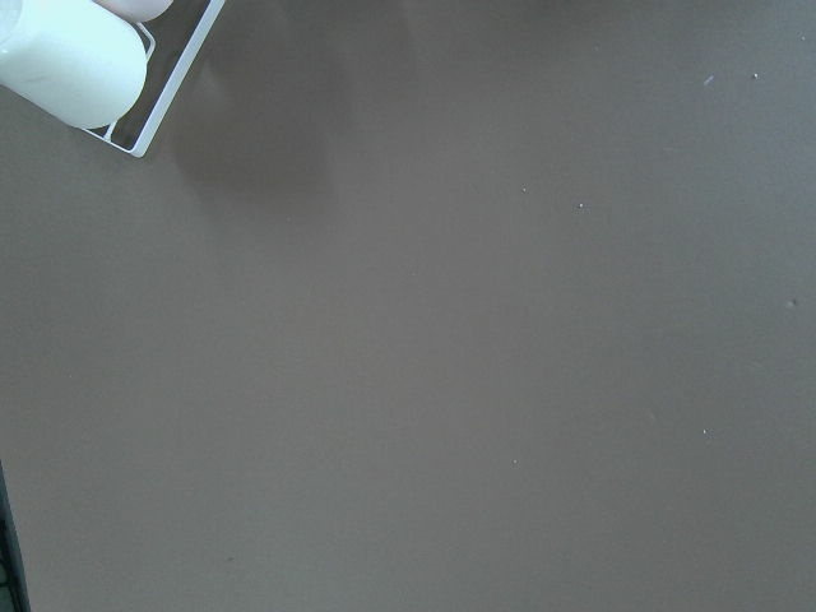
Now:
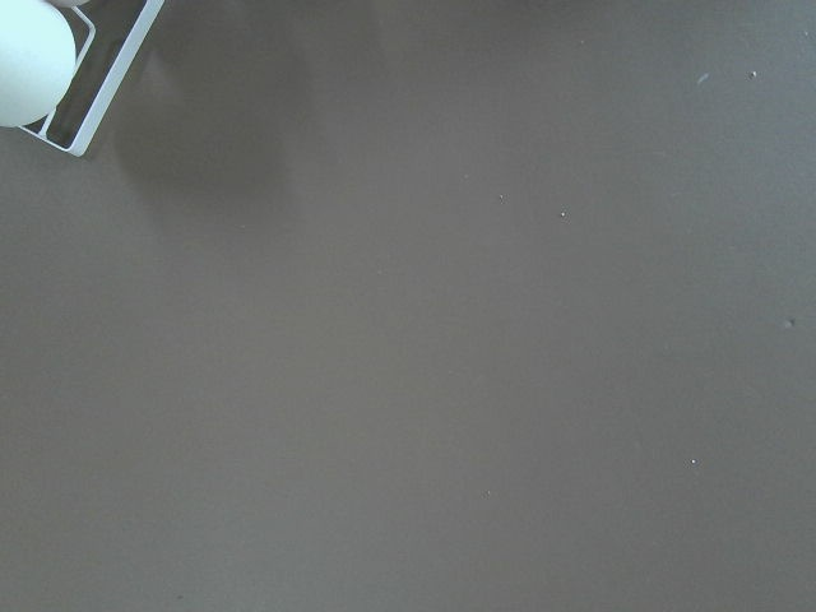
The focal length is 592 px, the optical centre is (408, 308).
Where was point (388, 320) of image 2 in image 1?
[421, 304]
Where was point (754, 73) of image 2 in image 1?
[755, 75]
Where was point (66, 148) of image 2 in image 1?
[129, 150]
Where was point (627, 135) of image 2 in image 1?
[640, 133]
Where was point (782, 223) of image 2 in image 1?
[783, 212]
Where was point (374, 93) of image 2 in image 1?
[407, 97]
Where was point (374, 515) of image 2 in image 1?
[409, 482]
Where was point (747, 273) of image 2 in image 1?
[752, 258]
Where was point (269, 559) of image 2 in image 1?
[313, 523]
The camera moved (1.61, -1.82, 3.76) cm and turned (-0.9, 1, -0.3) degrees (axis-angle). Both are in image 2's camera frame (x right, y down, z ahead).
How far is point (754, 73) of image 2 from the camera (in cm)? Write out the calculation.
Same point in image 1: (755, 75)
Lens distortion: small
Without the rotation = (755, 75) rotated by (0.9, -1, 0.3) degrees = (745, 68)
Disparity in x = 745 - 754 = -9 px, too small to triangulate
Depth: about 38.7 cm
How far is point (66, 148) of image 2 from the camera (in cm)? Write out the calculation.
Same point in image 1: (129, 150)
Lens distortion: small
Without the rotation = (129, 150) rotated by (0.9, -1, 0.3) degrees = (116, 137)
Disparity in x = 116 - 66 = 50 px
Pixels from centre = 116 - 408 = -292 px
Depth = (focal length * move right - pixels from centre * move ahead) / disparity = (592 * 1.61 - (-292) * 3.76) / 50 = (953.12 - (-1097.92)) / 50 = 2051.04 / 50 = 41.0 cm
